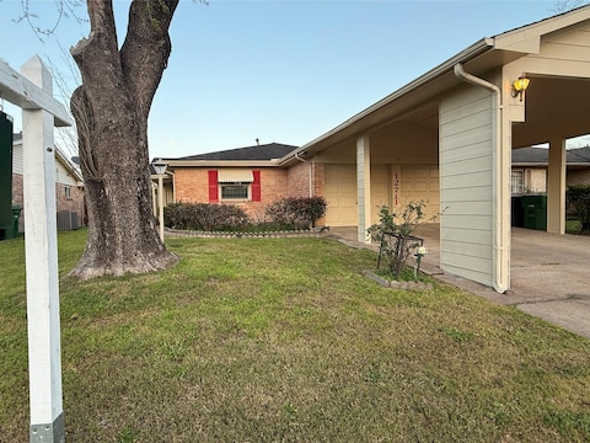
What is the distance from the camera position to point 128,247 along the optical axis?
198 inches

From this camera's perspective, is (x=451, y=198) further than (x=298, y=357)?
Yes

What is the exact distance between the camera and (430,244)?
27.5 feet

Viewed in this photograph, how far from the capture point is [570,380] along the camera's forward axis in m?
2.47

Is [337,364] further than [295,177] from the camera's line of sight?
No

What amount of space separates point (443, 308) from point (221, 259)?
12.6 feet

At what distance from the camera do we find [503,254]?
15.2 ft

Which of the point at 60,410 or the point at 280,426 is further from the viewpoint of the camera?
the point at 280,426

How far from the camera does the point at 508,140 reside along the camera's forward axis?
15.1 feet

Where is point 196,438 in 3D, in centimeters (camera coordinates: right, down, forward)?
(-53, 115, 173)

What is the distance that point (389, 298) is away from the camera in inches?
162

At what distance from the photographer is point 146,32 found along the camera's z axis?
5264 mm

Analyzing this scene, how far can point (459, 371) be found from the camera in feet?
8.33

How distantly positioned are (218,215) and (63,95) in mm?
6258

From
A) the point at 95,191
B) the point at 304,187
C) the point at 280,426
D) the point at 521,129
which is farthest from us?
the point at 304,187

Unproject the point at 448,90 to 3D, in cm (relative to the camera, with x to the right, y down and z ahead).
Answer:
(234, -204, 553)

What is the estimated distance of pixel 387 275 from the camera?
4.92 meters

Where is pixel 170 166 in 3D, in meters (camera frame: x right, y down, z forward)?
(-5.05, -2.20, 13.04)

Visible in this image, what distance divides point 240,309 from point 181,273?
1855mm

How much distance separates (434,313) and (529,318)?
0.89 metres

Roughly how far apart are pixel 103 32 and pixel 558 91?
7545 mm

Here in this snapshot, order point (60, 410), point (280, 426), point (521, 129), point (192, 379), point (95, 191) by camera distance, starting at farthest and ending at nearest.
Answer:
point (521, 129) > point (95, 191) > point (192, 379) > point (280, 426) > point (60, 410)

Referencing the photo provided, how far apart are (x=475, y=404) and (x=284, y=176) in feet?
41.3
